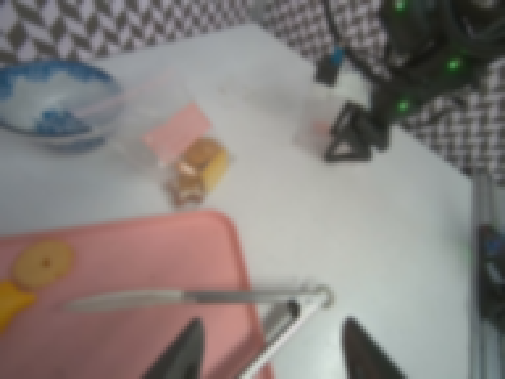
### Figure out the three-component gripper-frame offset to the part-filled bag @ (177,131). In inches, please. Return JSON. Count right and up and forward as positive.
{"right_in": -3.9, "up_in": 1.6, "forward_in": 7.9}

